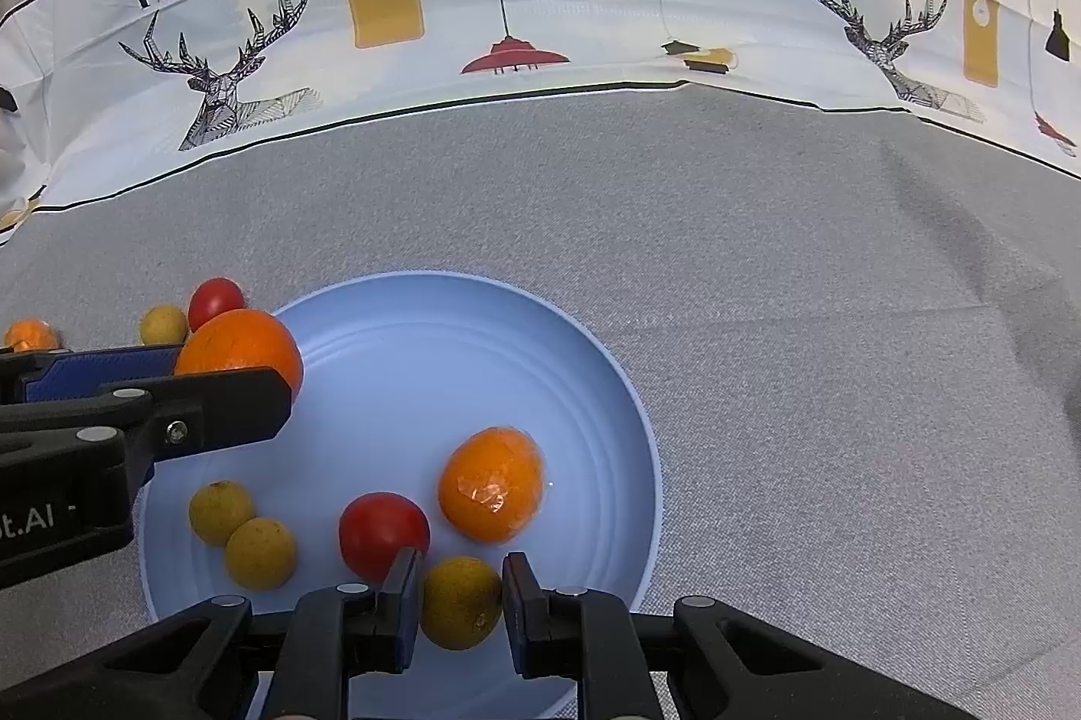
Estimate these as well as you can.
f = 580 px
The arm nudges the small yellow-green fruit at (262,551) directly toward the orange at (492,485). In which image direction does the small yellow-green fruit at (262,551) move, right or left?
Right
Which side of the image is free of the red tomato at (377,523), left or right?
Right
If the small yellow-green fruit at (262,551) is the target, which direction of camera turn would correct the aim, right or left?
Left
